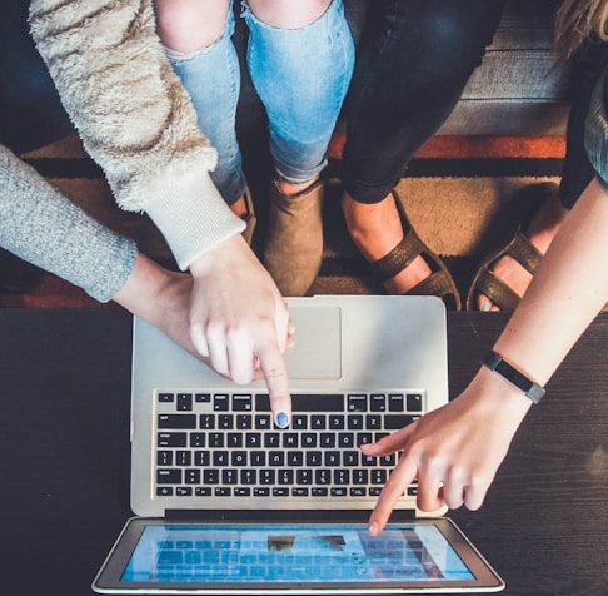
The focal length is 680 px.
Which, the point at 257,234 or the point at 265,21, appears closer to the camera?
the point at 265,21

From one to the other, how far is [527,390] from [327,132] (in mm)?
463

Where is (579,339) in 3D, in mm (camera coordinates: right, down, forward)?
(297, 45, 743)

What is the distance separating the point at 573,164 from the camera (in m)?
1.01

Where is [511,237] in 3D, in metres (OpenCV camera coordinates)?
(0.38, -0.11, 1.25)

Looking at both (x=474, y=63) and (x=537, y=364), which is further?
(x=474, y=63)

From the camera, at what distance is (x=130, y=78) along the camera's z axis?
69cm

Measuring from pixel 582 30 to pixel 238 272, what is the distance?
19.8 inches

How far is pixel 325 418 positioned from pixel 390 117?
463 millimetres

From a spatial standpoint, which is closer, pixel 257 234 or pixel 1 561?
pixel 1 561

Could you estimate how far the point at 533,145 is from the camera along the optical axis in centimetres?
134

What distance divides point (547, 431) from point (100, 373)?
48 centimetres

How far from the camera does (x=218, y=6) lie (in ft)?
2.58

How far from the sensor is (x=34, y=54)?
92 cm

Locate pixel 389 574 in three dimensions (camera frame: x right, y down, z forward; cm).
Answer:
(8, 25, 63)

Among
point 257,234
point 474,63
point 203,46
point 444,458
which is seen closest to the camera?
point 444,458

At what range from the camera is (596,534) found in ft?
2.37

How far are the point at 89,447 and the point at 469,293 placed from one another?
2.44ft

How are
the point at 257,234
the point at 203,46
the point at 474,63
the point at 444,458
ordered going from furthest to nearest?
the point at 257,234, the point at 474,63, the point at 203,46, the point at 444,458

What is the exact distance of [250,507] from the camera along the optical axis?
712 mm

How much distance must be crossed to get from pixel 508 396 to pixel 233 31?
1.84 ft

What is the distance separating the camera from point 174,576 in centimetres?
63

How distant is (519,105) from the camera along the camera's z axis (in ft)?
3.62
